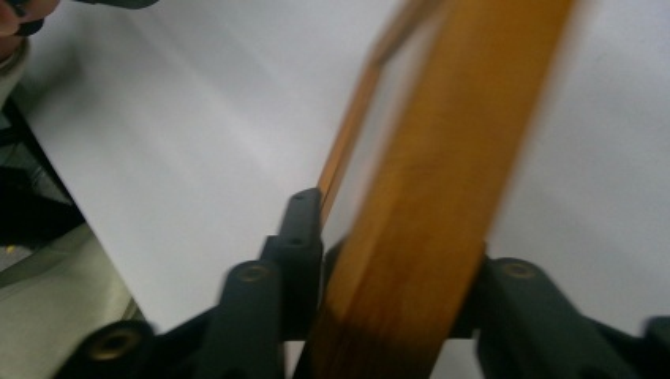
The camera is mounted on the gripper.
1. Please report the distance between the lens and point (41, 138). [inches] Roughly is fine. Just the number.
10
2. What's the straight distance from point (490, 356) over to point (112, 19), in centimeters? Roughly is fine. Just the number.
30
